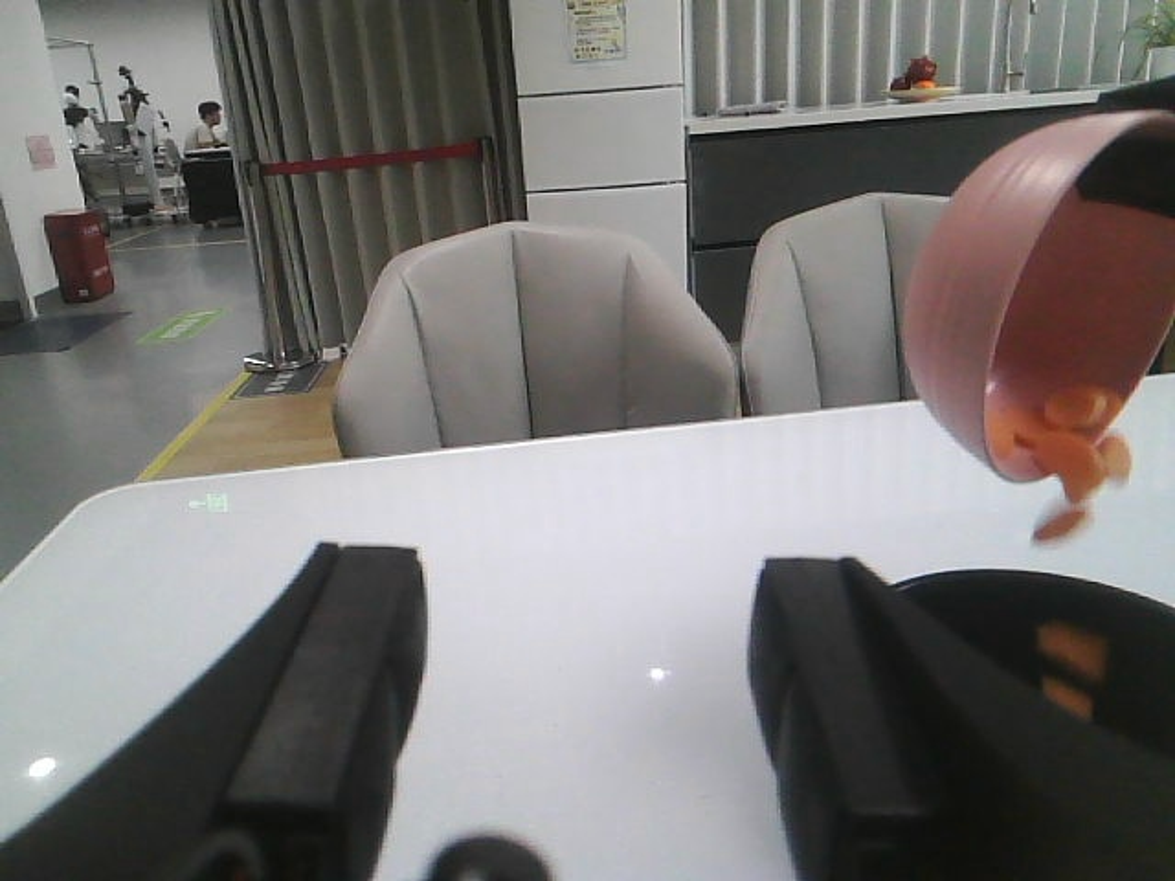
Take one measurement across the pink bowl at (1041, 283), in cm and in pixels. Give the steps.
Actual size: about 12.9 cm
Edges: (1038, 131), (1038, 478)
Size in the image = 478 - 131 = 347 px
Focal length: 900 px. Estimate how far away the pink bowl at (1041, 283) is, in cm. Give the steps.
Distance = focal length * actual size / size in the image = 900 * 12.9 / 347 = 33.5 cm
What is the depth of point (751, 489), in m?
0.76
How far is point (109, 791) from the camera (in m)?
0.07
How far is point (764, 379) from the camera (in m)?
1.10
